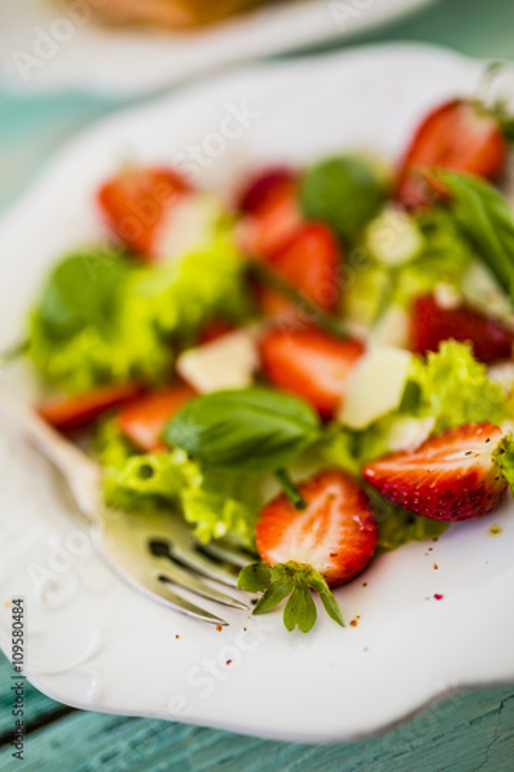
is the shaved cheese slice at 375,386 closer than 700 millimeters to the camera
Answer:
Yes.
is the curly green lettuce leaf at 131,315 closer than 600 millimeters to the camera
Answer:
Yes.
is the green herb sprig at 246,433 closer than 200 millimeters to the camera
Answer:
No.
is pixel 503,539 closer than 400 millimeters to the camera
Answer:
Yes.
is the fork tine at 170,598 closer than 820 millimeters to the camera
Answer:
Yes.
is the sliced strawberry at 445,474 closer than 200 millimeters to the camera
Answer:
No.
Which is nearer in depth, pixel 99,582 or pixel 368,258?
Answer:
pixel 99,582
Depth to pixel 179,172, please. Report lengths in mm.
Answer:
493
